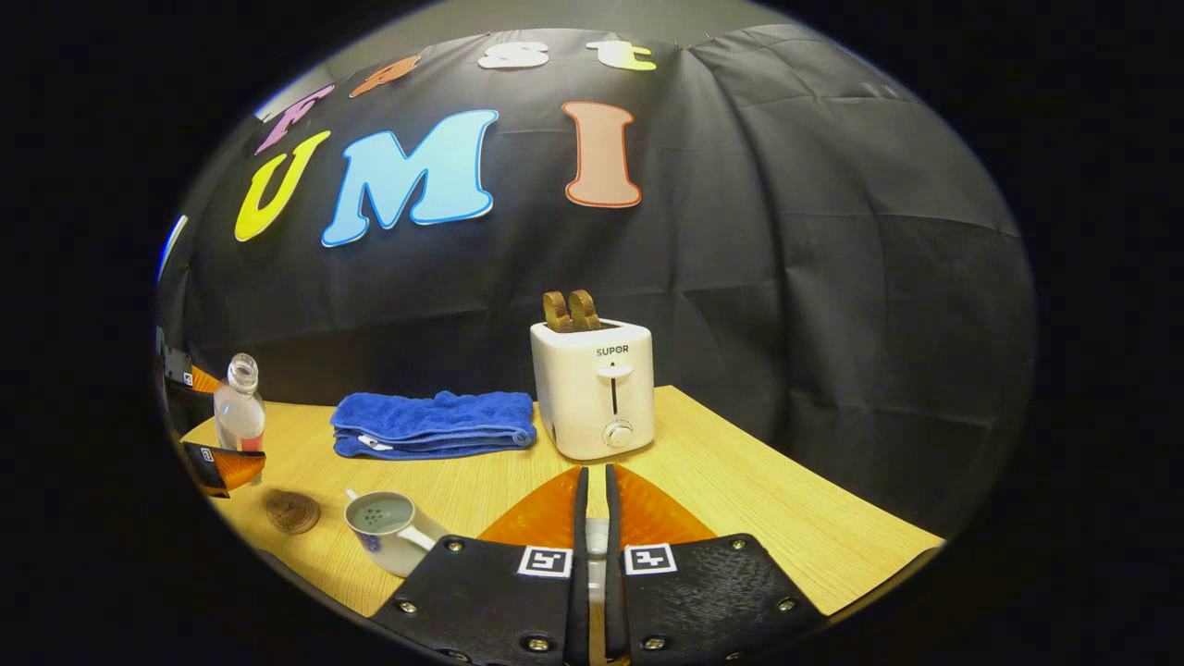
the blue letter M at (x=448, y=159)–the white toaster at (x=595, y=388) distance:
52.7 cm
